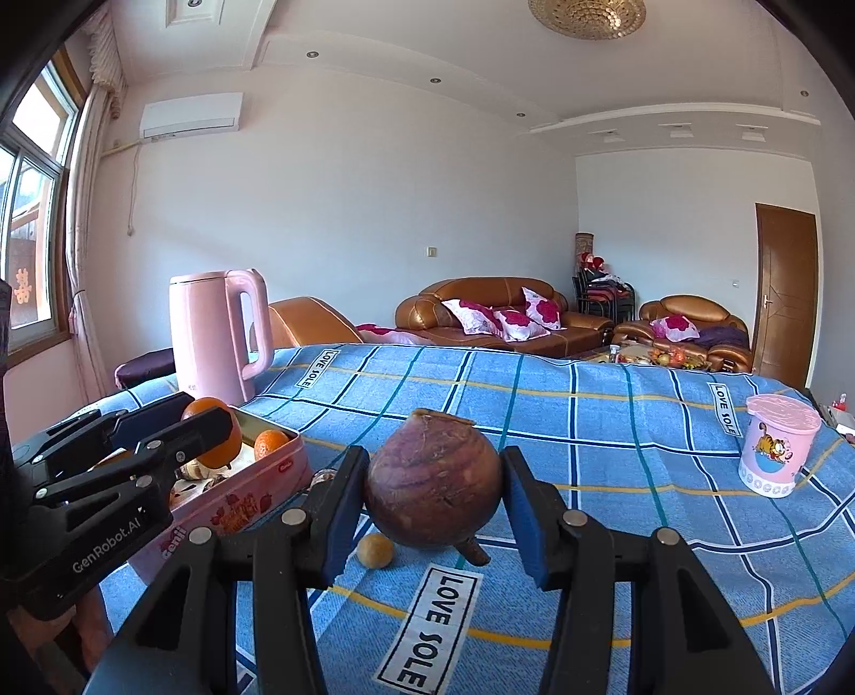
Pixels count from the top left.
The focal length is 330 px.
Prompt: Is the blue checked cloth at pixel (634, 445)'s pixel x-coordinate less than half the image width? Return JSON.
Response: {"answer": "no"}

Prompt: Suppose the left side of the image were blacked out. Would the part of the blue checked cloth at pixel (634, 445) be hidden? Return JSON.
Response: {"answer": "no"}

